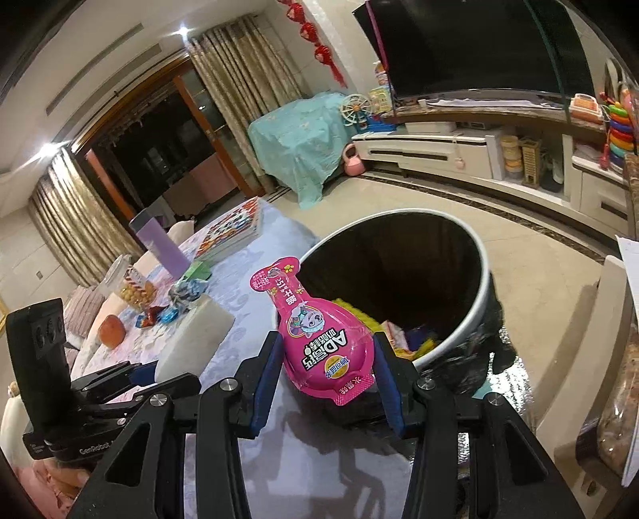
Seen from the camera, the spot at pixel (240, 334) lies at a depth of 25.8 centimeters.
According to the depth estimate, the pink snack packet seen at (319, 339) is 11.2 centimeters from the camera.
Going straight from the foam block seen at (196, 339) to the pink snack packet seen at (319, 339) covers 9.3 centimeters.
